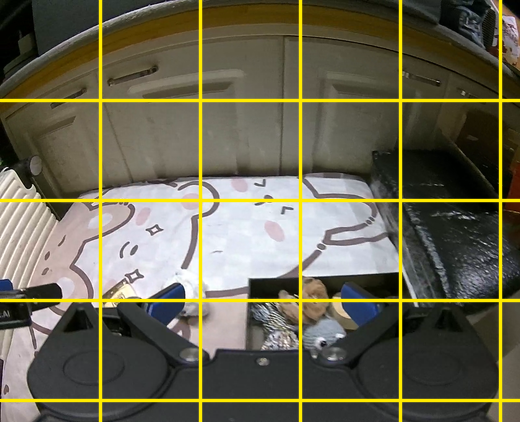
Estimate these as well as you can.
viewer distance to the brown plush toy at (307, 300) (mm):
259
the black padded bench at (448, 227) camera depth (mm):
297
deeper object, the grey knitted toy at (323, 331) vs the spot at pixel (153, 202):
spot at pixel (153, 202)
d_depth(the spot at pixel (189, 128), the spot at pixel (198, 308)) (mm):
113
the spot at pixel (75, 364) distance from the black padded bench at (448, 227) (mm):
443
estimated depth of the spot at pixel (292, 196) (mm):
473
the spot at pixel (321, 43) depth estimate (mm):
284
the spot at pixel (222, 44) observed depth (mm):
293
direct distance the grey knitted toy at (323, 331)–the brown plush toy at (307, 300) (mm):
43
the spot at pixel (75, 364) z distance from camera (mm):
43
